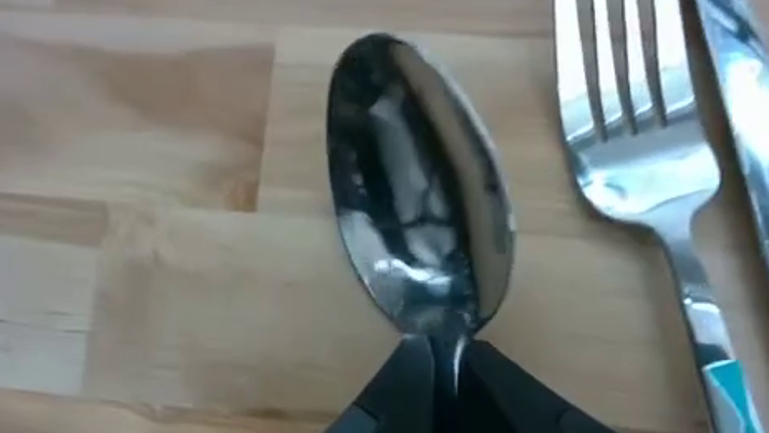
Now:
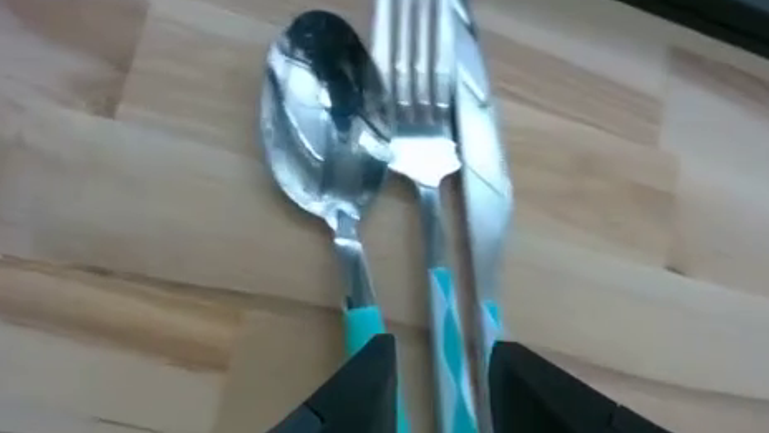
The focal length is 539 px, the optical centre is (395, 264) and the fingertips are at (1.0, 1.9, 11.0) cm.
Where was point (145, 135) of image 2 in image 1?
[295, 224]
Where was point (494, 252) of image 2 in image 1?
out of view
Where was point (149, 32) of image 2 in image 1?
[279, 87]
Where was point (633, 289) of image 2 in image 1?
out of view
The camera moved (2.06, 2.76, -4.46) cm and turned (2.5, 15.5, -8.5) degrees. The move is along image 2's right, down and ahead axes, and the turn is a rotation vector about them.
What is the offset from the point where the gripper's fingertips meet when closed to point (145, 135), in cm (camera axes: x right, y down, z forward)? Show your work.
In image 1: (295, 224)
Lens distortion: small
With the camera's turn undone = (295, 224) rotated by (-2.5, -15.5, 8.5) degrees = (139, 218)
Disparity in y = 218 - 135 = 83 px
Pixels from centre = 218 - 264 = -46 px
Depth = (focal length × move down - pixels from centre × move ahead) / disparity = (539 × 2.76 - (-46) × (-4.46)) / 83 = (1487.64 - 205.16) / 83 = 1282.48 / 83 = 15.5 cm
Right of the camera = (x - centre x) × depth / focal length = (145 - 395) × 15.5 / 539 = -7.2 cm
Down from the camera = (y - centre y) × depth / focal length = (135 - 264) × 15.5 / 539 = -3.7 cm
From the fingertips = (right, down, depth) - fingertips = (-7.2, -3.7, 15.5) - (1.0, 1.9, 11.0) = (-8.2, -5.6, 4.5) cm
Between the fingers? no
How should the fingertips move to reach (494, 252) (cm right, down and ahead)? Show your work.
In image 1: out of view, so can't triangulate
Estimated depth ≈ 17.1 cm
Right of the camera = (x - centre x) × depth / focal length = (494 - 395) × 17.1 / 539 = 3.1 cm
Down from the camera = (y - centre y) × depth / focal length = (252 - 264) × 17.1 / 539 = -0.4 cm
From the fingertips = (right, down, depth) - fingertips = (3.1, -0.4, 17.1) - (1.0, 1.9, 11.0) = (2.1, -2.3, 6.1) cm
Between the fingers? no
